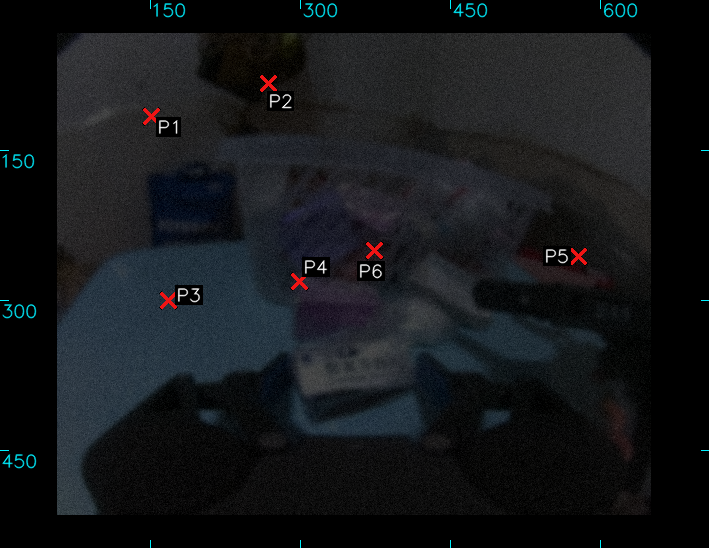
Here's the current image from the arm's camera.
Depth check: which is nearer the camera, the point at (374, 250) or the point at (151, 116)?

The point at (374, 250) is in front.

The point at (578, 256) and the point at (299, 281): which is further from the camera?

The point at (578, 256) is the more distant one.

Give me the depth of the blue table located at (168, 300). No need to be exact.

I'd estimate 8 inches.

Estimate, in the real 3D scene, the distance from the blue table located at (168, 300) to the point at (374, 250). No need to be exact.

Looks like 7 inches.

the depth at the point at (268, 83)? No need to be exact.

Looks like 20 inches.

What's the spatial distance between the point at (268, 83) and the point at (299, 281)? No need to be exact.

My estimate is 25 inches.

